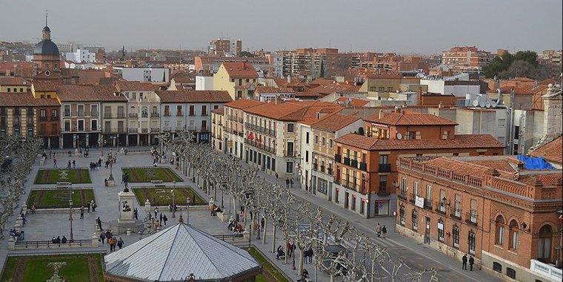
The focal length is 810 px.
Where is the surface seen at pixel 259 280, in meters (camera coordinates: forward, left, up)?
(43.81, 1.19, -7.59)

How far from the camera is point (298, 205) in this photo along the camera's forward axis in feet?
183

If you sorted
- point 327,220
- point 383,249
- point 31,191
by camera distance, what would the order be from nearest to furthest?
point 383,249 < point 327,220 < point 31,191

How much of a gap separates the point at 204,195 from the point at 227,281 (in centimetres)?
4655

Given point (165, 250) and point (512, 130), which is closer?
point (165, 250)

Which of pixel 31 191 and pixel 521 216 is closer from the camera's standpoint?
pixel 521 216

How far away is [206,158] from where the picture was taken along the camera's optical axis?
77.3 meters

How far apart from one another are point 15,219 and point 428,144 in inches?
1263

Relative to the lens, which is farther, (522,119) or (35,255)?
(522,119)

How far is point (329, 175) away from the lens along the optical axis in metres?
70.9

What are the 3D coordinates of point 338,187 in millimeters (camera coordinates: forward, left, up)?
(68125, -4852, -3913)

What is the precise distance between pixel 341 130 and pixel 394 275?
33.8 m

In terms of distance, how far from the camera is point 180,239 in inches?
1098

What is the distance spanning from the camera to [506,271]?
146 ft

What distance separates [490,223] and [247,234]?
1636 centimetres

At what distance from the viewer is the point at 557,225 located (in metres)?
41.6

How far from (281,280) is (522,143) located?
1536 inches

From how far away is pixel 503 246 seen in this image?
147 feet

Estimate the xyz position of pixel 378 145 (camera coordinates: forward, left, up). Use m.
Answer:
(62.25, -7.52, -0.37)

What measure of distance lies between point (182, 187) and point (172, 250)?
50354 mm

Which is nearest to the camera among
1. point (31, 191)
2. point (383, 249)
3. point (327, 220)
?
point (383, 249)

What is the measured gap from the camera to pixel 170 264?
2683 centimetres

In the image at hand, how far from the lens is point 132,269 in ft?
89.6
